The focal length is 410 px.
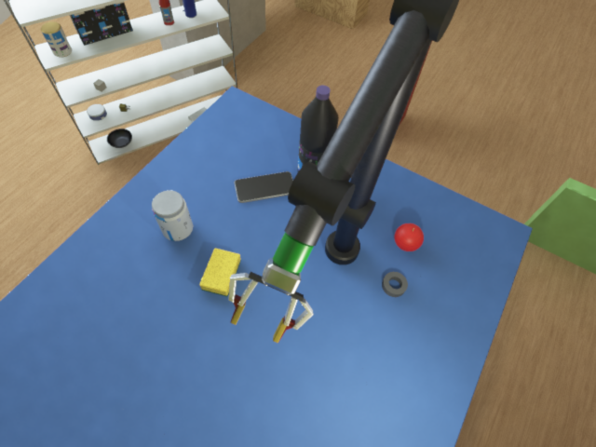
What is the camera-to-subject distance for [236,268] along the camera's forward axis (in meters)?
0.98

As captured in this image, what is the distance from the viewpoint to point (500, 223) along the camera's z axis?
110.7 centimetres

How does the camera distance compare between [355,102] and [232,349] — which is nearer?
[355,102]

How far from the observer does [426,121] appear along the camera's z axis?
2373 mm

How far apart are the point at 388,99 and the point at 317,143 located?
43.5cm

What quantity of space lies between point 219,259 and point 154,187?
30.8cm

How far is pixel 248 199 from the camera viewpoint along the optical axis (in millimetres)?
1100

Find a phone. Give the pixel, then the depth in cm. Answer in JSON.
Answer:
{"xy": [263, 186], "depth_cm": 112.5}

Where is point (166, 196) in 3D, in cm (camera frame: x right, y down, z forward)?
(-30.9, -6.4, 96.1)

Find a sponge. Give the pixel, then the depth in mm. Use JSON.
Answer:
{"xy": [220, 272], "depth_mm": 960}

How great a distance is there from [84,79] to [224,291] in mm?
1469

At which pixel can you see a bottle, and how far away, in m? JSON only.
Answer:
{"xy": [317, 128], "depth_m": 0.936}

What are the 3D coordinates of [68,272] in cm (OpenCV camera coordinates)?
(-54.7, 11.7, 97.6)

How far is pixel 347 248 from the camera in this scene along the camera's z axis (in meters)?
0.98

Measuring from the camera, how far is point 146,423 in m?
0.82

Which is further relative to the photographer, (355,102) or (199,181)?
(199,181)

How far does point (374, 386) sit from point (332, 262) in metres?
0.30

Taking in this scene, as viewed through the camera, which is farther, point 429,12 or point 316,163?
point 316,163

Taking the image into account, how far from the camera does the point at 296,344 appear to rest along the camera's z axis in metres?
0.91

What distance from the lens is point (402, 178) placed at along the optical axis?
3.848 ft
